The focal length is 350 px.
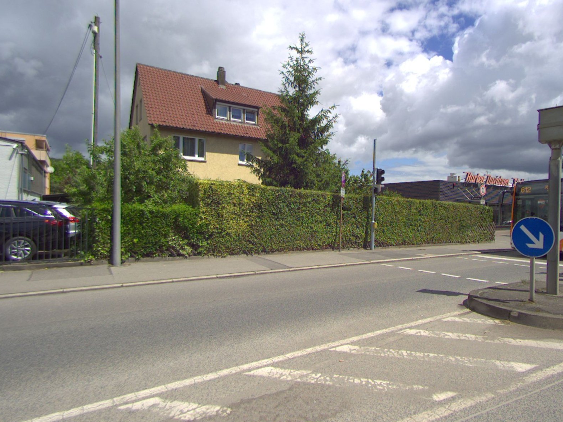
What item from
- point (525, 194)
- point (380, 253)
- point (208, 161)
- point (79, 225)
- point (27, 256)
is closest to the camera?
point (27, 256)

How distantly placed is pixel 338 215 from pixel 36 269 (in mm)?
9094

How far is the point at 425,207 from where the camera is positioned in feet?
52.7

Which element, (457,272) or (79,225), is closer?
(457,272)

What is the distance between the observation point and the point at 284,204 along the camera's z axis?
11919 mm

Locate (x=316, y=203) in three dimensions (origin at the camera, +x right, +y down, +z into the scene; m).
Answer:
(1.25, -0.26, 12.61)

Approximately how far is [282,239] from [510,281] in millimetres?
6890

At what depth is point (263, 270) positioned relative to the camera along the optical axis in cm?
907

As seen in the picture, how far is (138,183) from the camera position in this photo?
9.74 meters

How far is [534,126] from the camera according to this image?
18.8 ft

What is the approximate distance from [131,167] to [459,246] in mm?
13276

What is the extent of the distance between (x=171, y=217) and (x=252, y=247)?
2.73 m

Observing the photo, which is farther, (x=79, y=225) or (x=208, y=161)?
(x=208, y=161)

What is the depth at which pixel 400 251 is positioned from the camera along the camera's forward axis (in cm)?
1279

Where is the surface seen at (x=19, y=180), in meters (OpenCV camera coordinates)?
(-17.98, -2.03, 25.21)

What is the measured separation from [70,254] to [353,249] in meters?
8.70

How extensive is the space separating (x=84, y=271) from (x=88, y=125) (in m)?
4.31

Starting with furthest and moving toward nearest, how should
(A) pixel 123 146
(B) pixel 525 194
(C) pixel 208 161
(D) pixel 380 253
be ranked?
(C) pixel 208 161
(B) pixel 525 194
(D) pixel 380 253
(A) pixel 123 146

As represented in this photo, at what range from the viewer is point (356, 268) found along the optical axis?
30.7ft

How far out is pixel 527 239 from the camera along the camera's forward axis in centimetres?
522

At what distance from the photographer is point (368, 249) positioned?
1298cm

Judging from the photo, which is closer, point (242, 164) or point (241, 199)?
point (241, 199)

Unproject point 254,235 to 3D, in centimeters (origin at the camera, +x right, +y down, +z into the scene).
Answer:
(-83, 75, 1135)
